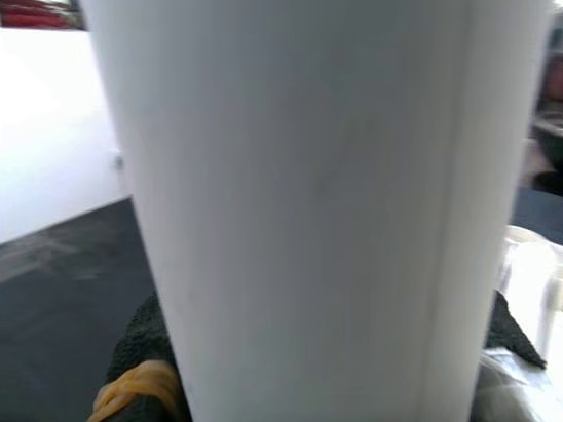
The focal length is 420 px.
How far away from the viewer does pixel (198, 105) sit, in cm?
approximately 5.0 centimetres

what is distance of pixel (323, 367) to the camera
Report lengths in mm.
approximately 61 millimetres

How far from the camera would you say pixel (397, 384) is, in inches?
approximately 2.5 inches

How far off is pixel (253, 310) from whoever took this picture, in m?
approximately 0.057 metres

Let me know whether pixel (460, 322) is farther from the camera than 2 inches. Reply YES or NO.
YES

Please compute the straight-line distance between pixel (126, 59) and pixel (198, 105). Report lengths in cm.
approximately 1.1 centimetres

